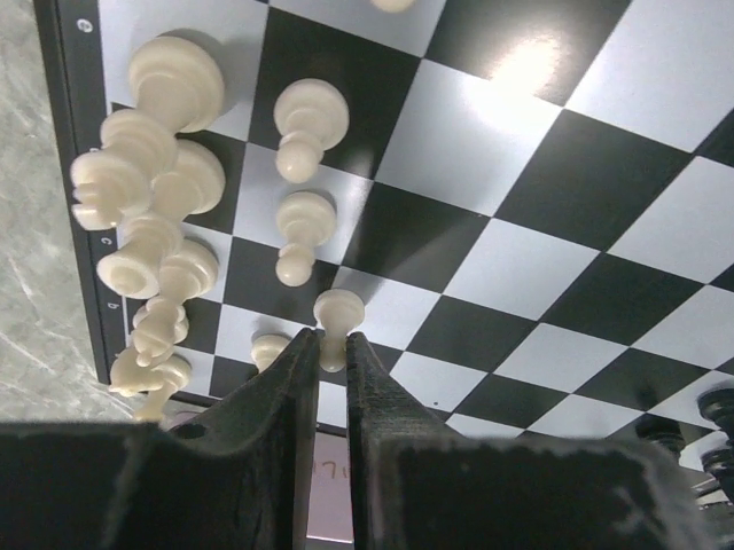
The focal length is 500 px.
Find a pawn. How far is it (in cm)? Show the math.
Position in the image: (310, 105)
Edge pixels: (279, 131), (346, 131)
Apparent size = 346 - 279 = 67 px
Physical size ≈ 1.5 cm
Depth = focal length * physical size / apparent size = 500 * 1.5 / 67 = 11.2 cm
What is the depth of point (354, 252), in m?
0.139
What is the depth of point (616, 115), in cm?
10.3
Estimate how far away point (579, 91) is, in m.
0.100
